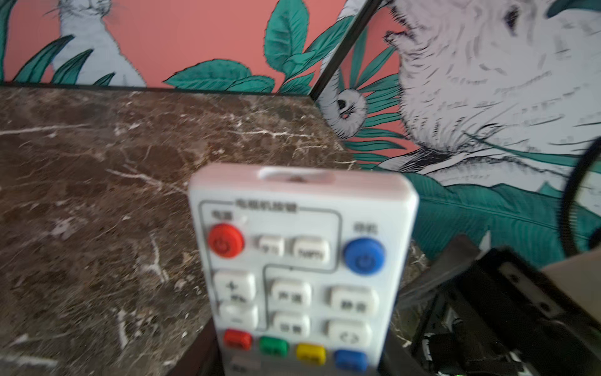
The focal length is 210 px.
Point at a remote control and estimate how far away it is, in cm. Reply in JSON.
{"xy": [303, 235], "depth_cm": 4.7}
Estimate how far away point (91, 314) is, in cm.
24.7
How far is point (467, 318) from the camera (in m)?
0.179
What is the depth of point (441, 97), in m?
0.597
